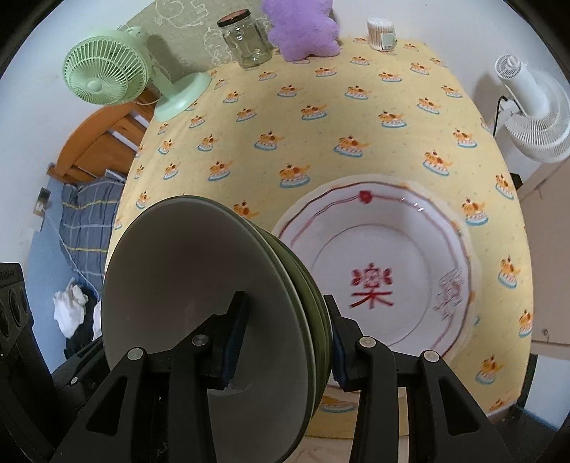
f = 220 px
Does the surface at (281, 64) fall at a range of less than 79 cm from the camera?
yes
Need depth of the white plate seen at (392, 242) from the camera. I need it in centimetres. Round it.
roughly 18 cm
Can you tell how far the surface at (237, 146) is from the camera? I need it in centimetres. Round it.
roughly 30 cm
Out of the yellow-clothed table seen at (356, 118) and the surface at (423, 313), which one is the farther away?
the yellow-clothed table seen at (356, 118)
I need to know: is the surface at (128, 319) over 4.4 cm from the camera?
yes
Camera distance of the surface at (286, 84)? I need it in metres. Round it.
roughly 0.32 m
